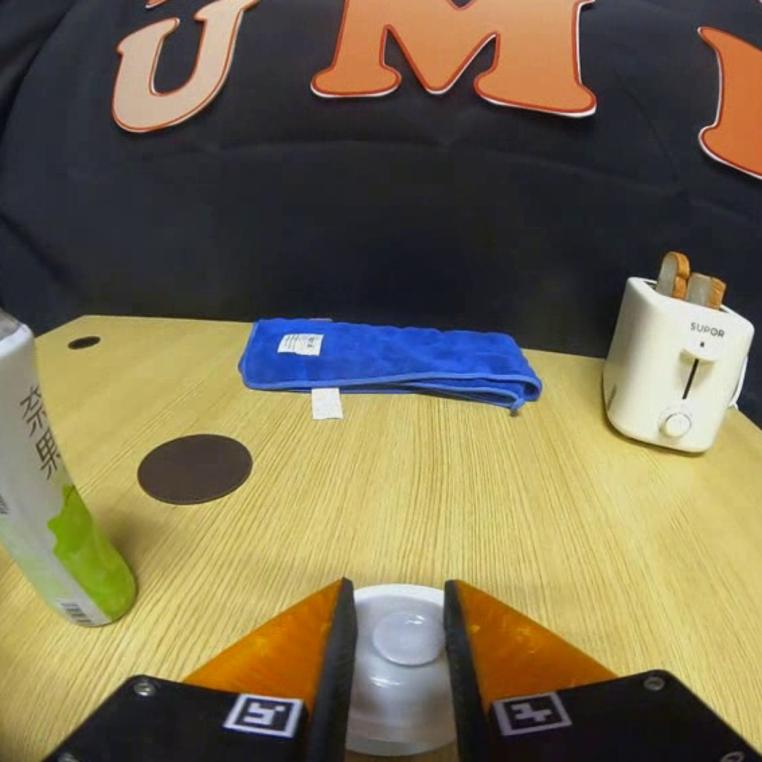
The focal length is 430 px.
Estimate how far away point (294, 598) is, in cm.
22.0
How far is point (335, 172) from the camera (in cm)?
52.8
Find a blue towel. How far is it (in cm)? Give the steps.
Position in the image: (303, 356)
Edges: (245, 350), (534, 374)
Apparent span = √((534 - 245)² + (374 - 350)²) = 290 px
Real span ≈ 36.2 cm
Distance = focal length × real span / apparent span = 430 × 36.2 / 290 = 53.7 cm
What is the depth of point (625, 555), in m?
0.264
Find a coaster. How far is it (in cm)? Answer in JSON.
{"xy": [195, 467], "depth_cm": 32.2}
